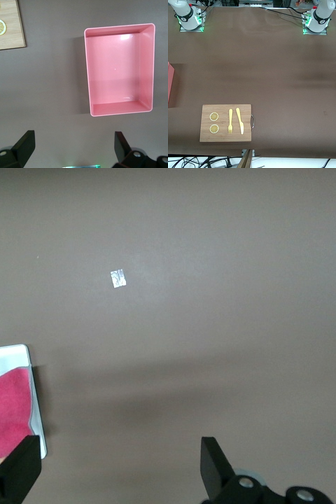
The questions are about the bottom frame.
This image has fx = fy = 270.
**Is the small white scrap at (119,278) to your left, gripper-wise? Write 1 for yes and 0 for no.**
1

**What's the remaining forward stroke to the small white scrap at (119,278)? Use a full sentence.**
To be level with the small white scrap at (119,278), the gripper must still advance 37.6 cm.

